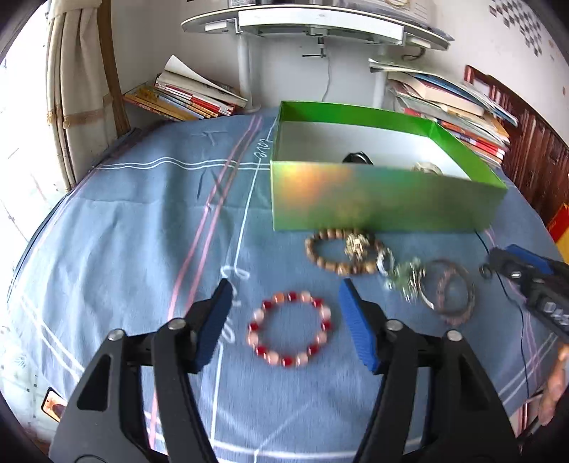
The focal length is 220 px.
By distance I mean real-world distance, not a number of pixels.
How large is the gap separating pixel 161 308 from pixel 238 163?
22.0cm

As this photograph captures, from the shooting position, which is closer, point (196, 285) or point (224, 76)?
point (196, 285)

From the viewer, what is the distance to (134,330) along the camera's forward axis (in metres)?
0.131

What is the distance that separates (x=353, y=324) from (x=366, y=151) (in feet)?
1.021

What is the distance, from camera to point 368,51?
41.5cm

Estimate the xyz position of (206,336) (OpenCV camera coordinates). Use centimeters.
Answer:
(-2.9, 4.2, 7.2)

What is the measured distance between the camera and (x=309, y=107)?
0.300m

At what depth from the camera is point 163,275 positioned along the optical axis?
0.169 meters

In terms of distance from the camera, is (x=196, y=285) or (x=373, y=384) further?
(x=196, y=285)

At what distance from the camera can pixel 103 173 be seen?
0.316 meters

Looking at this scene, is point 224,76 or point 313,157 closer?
point 313,157

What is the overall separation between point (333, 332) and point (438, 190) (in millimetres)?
153

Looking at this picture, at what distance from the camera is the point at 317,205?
18.1cm

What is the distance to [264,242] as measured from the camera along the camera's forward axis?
0.653ft

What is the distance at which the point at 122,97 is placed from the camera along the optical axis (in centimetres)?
35.7

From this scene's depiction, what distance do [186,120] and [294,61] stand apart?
325 mm

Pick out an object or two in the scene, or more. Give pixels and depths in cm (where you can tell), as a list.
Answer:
- green box (384, 199): 17.4 cm
- red bead bracelet (291, 328)
- wooden bracelet (338, 254)
- blue cloth (142, 220): 22.0 cm

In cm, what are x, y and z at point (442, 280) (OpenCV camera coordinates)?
(14.8, 5.1, 16.1)
